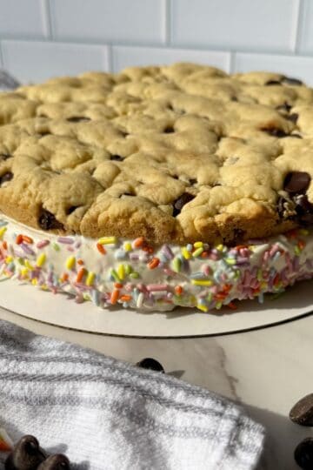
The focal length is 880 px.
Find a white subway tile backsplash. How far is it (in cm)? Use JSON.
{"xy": [166, 57], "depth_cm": 112.7}
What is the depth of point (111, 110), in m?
0.863
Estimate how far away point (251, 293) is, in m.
0.722
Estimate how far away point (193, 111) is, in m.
0.853
